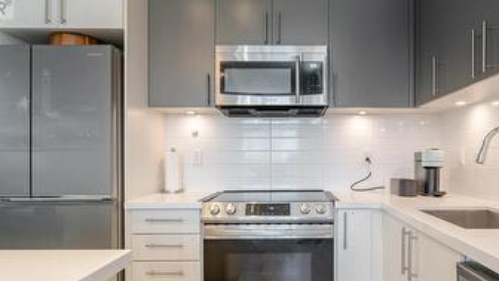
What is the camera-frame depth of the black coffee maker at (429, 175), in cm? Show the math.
Opposite edges: (429, 148), (429, 196)
Physical size across the view ≈ 30.0 cm
Size in pixels = 196 - 148 = 48 px
Focal length ≈ 370 px
Depth = focal length * physical size / size in pixels = 370 * 30.0 / 48 = 231.2 cm
